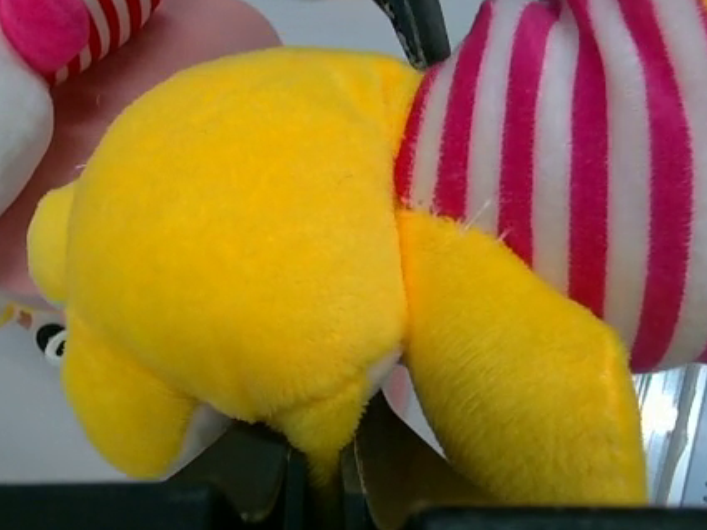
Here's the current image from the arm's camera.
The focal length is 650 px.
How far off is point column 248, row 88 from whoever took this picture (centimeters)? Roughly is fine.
about 11 cm
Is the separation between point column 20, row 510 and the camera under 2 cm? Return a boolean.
false
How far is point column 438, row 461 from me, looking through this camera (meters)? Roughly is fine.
about 0.09 m
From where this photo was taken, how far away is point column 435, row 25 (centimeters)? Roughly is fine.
about 13 cm
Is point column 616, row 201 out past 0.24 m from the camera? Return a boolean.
false
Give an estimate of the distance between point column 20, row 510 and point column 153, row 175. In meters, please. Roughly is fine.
about 0.08 m
